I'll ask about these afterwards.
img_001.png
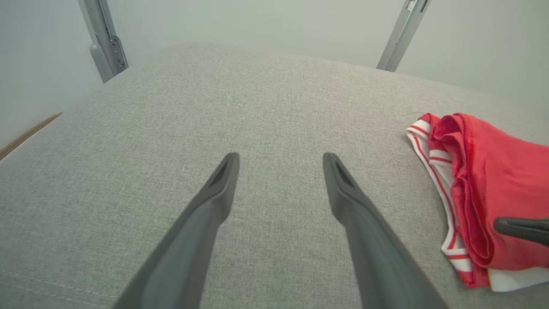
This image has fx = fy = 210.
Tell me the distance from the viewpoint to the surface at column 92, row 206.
~16.2 centimetres
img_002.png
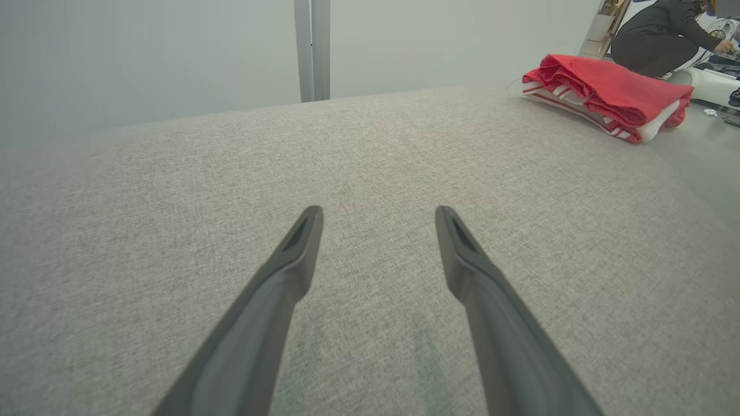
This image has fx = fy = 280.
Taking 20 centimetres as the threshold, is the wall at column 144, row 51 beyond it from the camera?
Yes
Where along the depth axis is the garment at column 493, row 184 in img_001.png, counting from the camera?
~17.3 centimetres
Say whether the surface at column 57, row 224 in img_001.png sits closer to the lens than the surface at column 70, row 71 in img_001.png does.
Yes
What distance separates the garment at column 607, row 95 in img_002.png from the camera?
~31.8 centimetres
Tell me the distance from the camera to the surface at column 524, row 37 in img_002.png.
~88.0 centimetres
